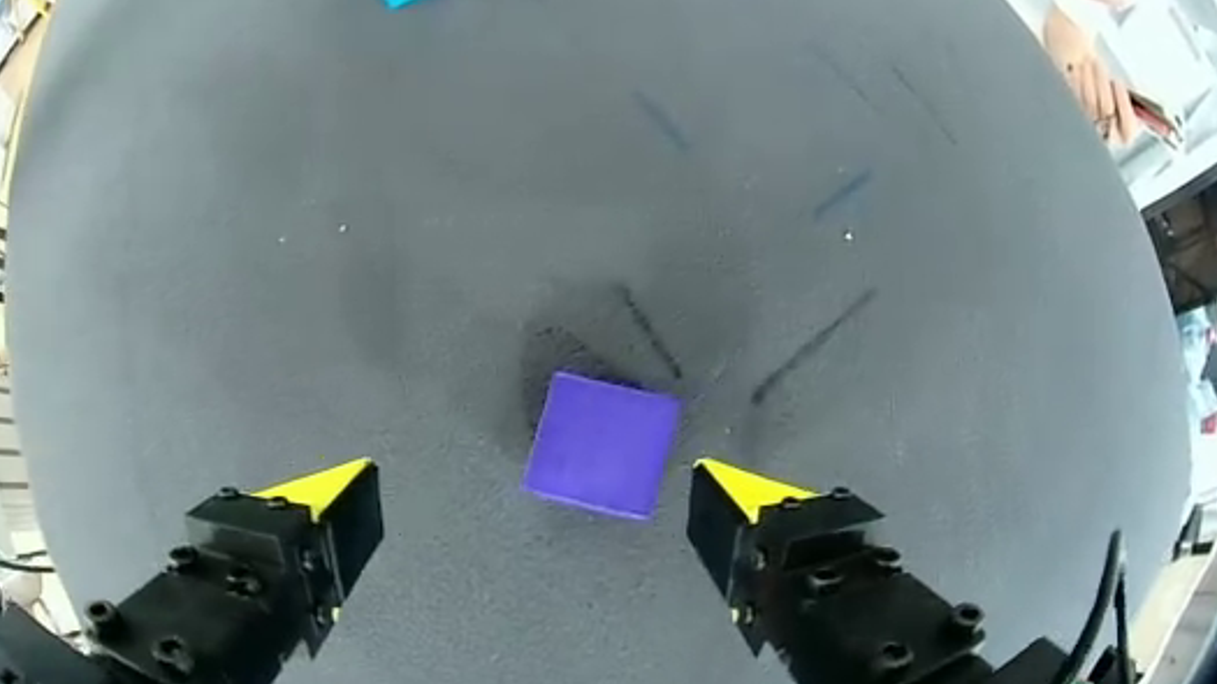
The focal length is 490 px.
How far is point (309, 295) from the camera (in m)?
0.152
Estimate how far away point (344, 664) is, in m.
0.121
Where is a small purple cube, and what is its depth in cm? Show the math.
Pixel: (601, 448)
Edge pixels: (538, 430), (666, 462)
Apparent size = √((666 - 538)² + (462 - 430)²) = 132 px
True size ≈ 3.0 cm
Distance from the camera = focal length × true size / apparent size = 490 × 3.0 / 132 = 11.1 cm
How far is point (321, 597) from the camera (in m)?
0.068
